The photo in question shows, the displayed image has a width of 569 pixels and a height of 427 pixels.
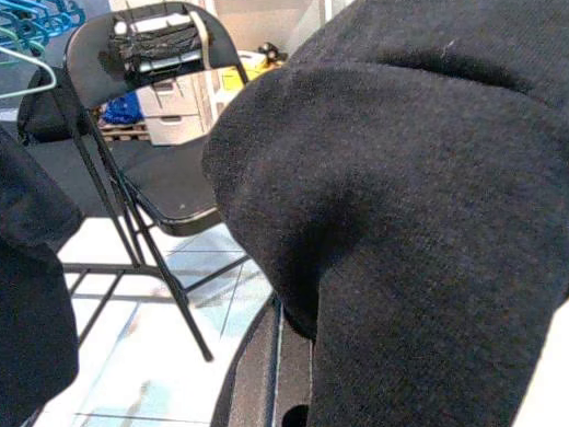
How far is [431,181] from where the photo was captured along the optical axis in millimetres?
62

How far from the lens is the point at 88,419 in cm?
92.9

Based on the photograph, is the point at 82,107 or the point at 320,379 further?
the point at 82,107

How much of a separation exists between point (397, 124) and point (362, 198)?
0.01 metres

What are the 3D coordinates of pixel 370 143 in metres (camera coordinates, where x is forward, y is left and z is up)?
(0.066, -0.013, 0.010)

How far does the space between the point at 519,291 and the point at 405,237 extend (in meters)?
0.02

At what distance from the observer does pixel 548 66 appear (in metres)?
0.07

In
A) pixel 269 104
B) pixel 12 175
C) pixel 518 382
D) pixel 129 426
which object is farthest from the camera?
pixel 129 426

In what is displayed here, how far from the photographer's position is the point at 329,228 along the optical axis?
2.80 inches

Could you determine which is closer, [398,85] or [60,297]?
[398,85]

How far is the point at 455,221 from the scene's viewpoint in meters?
0.06

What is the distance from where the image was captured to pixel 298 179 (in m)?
0.07

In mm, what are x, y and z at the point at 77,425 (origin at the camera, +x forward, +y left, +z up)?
(924, 430, -440)

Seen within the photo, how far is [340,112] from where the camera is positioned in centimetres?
7.1

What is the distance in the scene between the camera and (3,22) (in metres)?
0.67

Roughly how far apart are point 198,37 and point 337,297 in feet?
3.32

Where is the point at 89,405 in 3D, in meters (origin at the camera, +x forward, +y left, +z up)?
(0.944, 0.414, -0.408)

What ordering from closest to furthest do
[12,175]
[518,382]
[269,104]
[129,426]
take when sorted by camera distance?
[518,382] → [269,104] → [12,175] → [129,426]

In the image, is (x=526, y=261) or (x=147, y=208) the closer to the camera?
(x=526, y=261)

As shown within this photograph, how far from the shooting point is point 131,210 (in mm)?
936

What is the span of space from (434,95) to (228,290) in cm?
103.8

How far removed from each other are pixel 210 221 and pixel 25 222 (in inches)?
13.90

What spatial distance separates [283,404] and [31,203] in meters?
0.64
